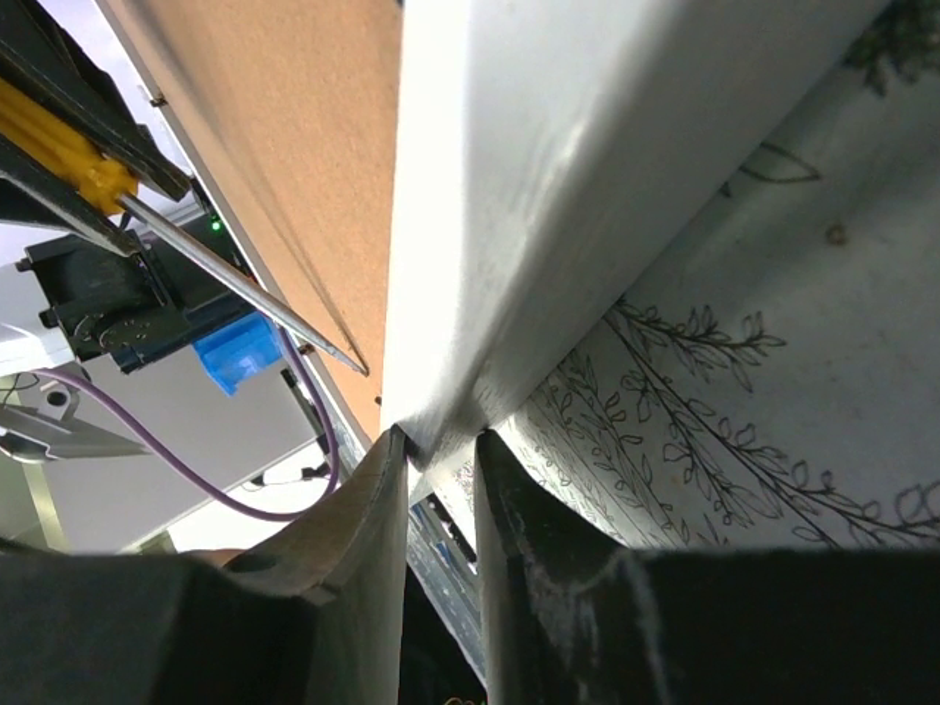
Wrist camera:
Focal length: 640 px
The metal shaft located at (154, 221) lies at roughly 187 mm from the camera.
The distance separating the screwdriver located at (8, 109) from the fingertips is 155 mm.
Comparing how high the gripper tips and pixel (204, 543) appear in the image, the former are higher.
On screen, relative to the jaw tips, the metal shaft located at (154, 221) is higher.
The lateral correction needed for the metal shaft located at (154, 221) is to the left.
